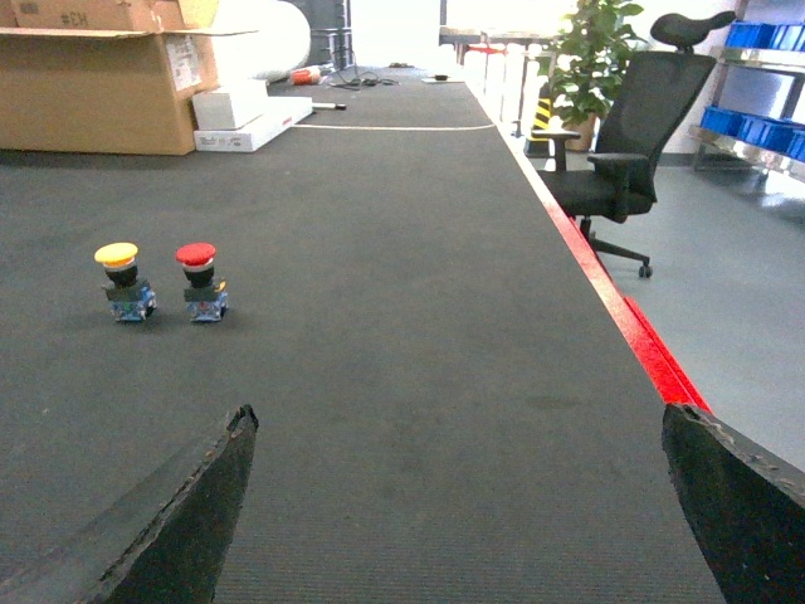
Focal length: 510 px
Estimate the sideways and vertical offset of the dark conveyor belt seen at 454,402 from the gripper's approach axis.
24 millimeters to the right and 214 millimeters down.
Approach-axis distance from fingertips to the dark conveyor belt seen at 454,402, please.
Approx. 261 millimeters.
